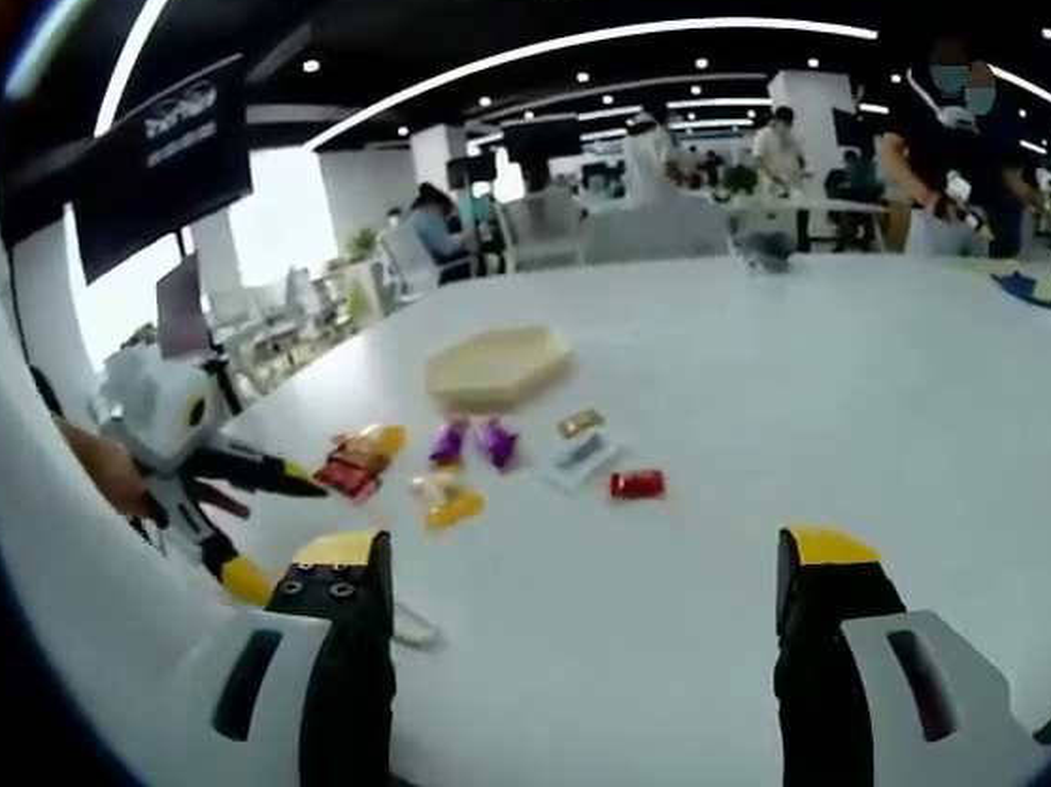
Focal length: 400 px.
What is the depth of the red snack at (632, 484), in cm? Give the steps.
Physical size ~ 4.3 cm
Edges: (610, 484), (665, 484)
Apparent size = 665 - 610 = 55 px
Depth = focal length * physical size / apparent size = 400 * 4.3 / 55 = 31.3 cm
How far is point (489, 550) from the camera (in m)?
0.266
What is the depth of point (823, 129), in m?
4.165
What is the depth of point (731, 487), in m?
0.290
